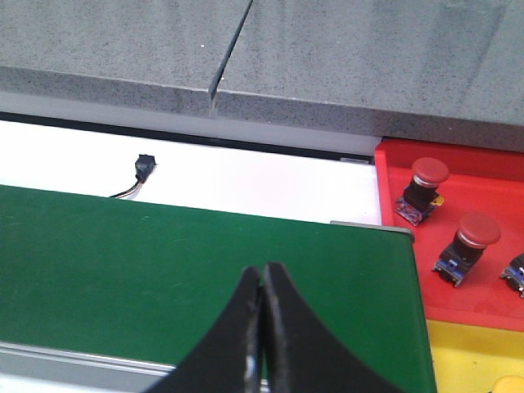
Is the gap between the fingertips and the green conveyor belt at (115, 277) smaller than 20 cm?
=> No
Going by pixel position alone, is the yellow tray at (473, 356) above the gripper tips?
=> No
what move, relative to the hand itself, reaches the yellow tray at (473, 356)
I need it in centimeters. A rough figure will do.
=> right 19 / down 20 / forward 19
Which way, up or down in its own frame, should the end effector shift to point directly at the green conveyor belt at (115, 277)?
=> down
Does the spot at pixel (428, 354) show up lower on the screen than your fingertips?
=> Yes
